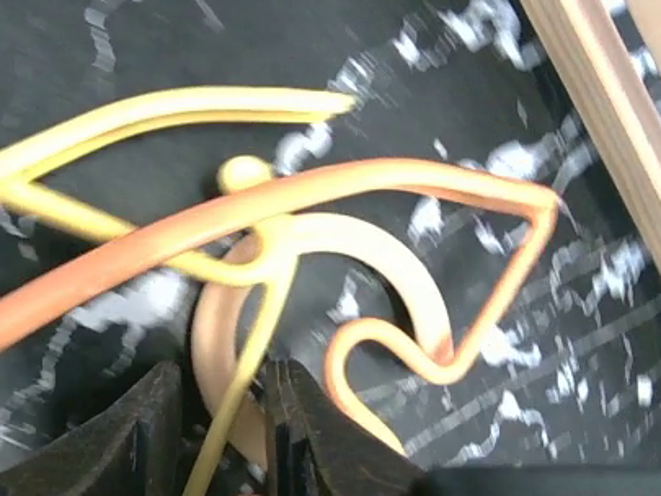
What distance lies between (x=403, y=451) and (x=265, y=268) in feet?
0.207

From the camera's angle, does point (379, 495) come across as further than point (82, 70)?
No

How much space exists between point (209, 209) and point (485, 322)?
3.35 inches

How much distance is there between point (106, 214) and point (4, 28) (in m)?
0.047

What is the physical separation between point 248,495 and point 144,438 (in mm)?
68

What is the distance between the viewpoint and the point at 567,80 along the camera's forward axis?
0.194 meters

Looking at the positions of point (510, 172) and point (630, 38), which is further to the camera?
point (630, 38)

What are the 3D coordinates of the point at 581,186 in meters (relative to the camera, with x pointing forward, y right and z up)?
(0.200, 0.074, 0.018)

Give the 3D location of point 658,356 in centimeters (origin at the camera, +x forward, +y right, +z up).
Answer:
(20.7, 10.1, -3.4)

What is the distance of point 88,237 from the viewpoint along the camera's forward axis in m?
0.138

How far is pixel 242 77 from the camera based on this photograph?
0.162 metres

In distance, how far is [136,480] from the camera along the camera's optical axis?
8.1cm

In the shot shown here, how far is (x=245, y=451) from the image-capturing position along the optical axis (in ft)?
0.499

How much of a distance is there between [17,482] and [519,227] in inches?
6.06

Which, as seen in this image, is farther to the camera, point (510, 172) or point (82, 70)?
point (510, 172)

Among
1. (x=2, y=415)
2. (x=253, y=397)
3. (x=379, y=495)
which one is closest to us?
(x=379, y=495)

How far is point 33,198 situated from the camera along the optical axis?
132mm

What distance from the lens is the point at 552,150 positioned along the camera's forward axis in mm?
197

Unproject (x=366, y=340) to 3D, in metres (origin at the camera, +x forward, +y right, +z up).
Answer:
(0.169, 0.009, -0.024)

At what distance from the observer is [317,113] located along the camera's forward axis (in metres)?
0.165

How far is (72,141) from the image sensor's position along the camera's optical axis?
136 millimetres

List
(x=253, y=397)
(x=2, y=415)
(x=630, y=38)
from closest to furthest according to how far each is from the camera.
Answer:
(x=2, y=415) < (x=253, y=397) < (x=630, y=38)

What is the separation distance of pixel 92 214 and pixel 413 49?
3.85 inches
